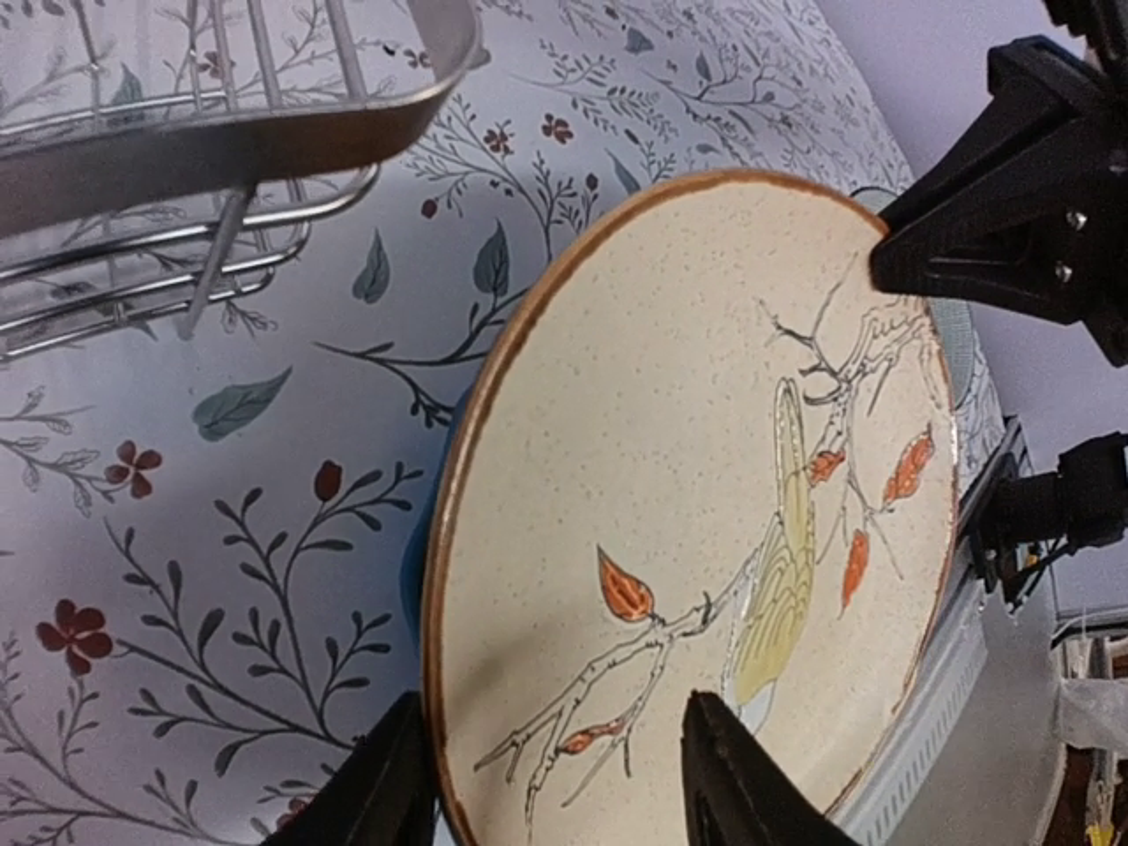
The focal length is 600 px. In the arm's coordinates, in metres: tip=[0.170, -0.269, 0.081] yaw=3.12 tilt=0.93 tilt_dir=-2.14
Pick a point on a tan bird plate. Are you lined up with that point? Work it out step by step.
Tan bird plate: pixel (698, 485)
Going straight down, the gripper lands at: (520, 707)
Error right in the picture ≈ 0.042 m
Error up in the picture ≈ 0.046 m
Picture right, in the arm's axes = (cos(yaw), sin(yaw)) = (cos(3.12), sin(3.12)) = (-1.000, 0.022)
Picture up, in the arm's axes = (-sin(yaw), cos(yaw)) = (-0.022, -1.000)
Move = error right × picture right + error up × picture up = 0.042 × (-1.000, 0.022) + 0.046 × (-0.022, -1.000) = (-0.043, -0.045) m
Target = tip + move = (0.170, -0.269) + (-0.043, -0.045) = (0.127, -0.314) m
Distance to move = √((-0.043)² + (-0.045)²) = 0.062 m
Lined up (within 0.02 m)? 0.062 ≥ 0.02, so no
